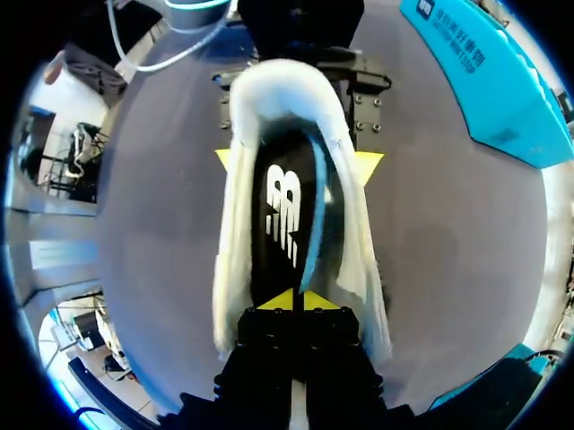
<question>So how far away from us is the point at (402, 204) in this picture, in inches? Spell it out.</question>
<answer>six inches</answer>
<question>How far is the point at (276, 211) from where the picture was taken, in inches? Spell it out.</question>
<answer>four inches</answer>
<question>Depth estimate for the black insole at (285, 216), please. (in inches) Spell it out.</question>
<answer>four inches</answer>
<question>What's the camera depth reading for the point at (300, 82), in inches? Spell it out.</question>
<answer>two inches</answer>
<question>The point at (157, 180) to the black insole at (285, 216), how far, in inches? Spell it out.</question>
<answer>eight inches</answer>
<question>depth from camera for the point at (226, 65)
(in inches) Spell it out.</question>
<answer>seven inches</answer>
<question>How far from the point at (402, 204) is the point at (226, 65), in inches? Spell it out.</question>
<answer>eleven inches</answer>
